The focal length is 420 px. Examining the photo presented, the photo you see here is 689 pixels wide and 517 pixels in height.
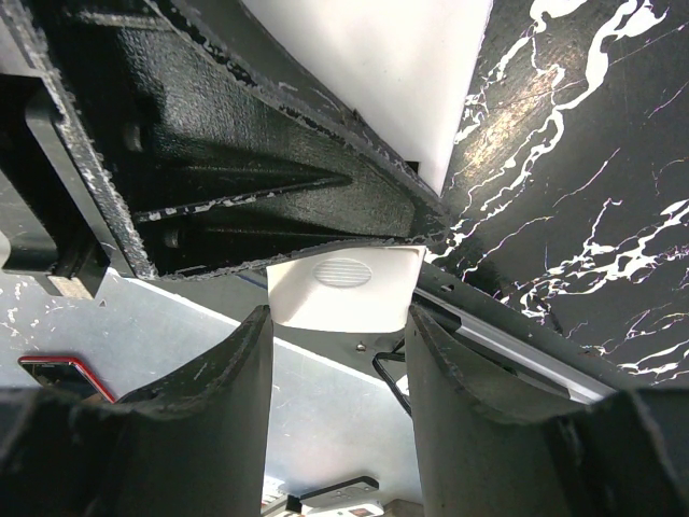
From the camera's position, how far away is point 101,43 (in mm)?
71

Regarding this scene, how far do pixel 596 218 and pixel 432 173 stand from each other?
0.843 ft

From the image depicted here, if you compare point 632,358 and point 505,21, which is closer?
point 505,21

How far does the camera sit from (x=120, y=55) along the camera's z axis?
3.00 inches

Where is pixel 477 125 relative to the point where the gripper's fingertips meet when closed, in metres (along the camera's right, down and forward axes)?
(0.084, -0.107, 0.119)

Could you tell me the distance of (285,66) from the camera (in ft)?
0.265

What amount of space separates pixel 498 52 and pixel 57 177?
0.235 meters

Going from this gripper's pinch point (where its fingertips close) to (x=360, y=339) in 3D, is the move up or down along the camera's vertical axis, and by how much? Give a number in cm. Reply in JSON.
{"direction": "down", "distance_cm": 5.5}

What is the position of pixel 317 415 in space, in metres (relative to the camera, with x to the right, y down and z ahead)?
(-0.039, 0.190, 0.525)

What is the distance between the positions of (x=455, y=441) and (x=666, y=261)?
0.343m

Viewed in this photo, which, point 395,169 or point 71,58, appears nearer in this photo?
point 71,58

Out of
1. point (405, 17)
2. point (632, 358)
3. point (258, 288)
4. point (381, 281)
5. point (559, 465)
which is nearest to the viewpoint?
point (559, 465)

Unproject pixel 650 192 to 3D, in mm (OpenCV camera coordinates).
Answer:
(211, -49, 291)

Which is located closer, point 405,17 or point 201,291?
point 405,17

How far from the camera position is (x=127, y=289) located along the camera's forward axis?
1.288 feet

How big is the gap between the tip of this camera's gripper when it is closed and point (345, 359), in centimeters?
30.1

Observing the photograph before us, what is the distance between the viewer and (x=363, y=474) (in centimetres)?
63.6

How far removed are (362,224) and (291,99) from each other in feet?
0.145

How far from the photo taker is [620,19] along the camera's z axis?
0.734 feet

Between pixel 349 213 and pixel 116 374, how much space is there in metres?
0.500

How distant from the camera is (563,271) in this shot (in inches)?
13.61

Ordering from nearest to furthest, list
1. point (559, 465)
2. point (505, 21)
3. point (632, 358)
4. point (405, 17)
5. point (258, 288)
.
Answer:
point (559, 465), point (405, 17), point (505, 21), point (258, 288), point (632, 358)

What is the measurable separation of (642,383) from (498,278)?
0.768 ft

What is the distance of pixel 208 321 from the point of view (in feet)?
1.367

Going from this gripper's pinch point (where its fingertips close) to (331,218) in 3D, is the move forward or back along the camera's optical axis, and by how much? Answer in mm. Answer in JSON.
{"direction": "back", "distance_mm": 37}

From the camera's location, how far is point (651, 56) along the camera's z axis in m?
0.235

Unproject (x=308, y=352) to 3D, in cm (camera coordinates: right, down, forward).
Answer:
(-4.2, 9.3, 44.0)
